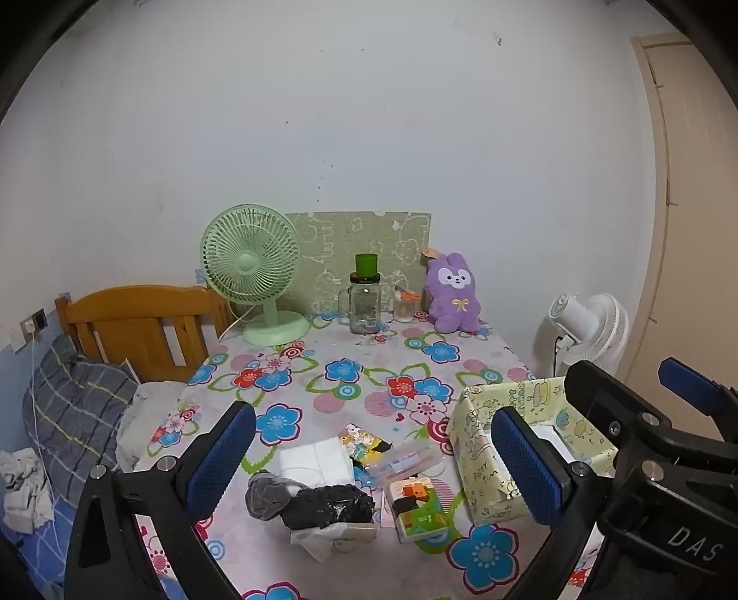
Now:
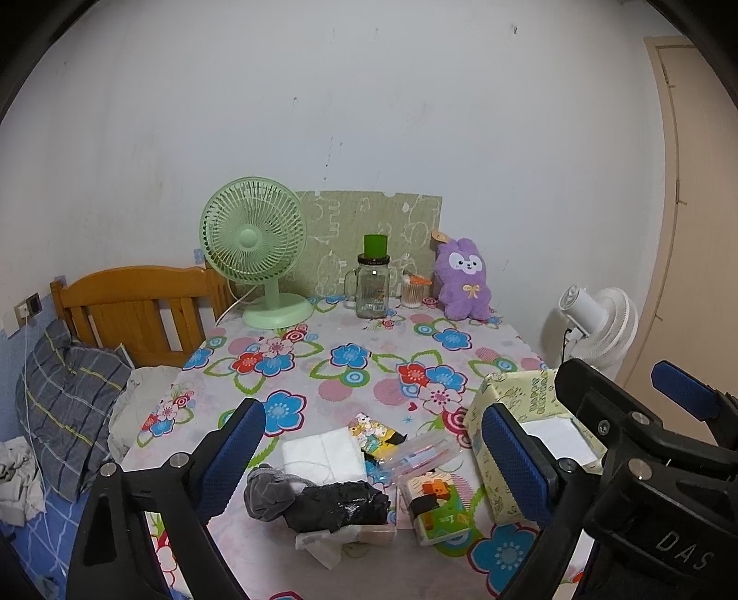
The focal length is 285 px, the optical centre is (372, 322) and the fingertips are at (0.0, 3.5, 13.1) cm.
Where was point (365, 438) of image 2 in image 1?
[354, 446]
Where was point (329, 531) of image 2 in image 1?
[319, 528]
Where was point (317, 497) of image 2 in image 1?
[310, 498]
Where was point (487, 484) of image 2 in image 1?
[465, 488]
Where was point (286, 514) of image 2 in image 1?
[283, 513]
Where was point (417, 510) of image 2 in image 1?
[398, 510]
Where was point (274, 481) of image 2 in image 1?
[272, 484]
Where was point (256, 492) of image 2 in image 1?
[256, 494]
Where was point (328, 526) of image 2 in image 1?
[318, 523]
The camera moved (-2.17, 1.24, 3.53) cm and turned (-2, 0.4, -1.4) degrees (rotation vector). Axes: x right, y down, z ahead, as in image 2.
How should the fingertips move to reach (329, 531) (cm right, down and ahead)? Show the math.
In image 1: (319, 528)
Lens distortion: too large to triangulate
Depth ≈ 20.4 cm
Right of the camera ≈ -3.8 cm
Down from the camera ≈ 18.7 cm
From the fingertips = (right, down, depth) - fingertips = (-3.8, 18.7, 20.4) - (0.0, 3.5, 13.1) = (-3.8, 15.2, 7.3) cm
Is that point where the fingertips would close? no
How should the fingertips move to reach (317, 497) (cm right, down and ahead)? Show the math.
In image 1: (310, 498)
Lens distortion: too large to triangulate
Depth ≈ 23.3 cm
Right of the camera ≈ -5.3 cm
Down from the camera ≈ 16.8 cm
From the fingertips = (right, down, depth) - fingertips = (-5.3, 16.8, 23.3) - (0.0, 3.5, 13.1) = (-5.3, 13.3, 10.2) cm
Is that point where the fingertips would close? no
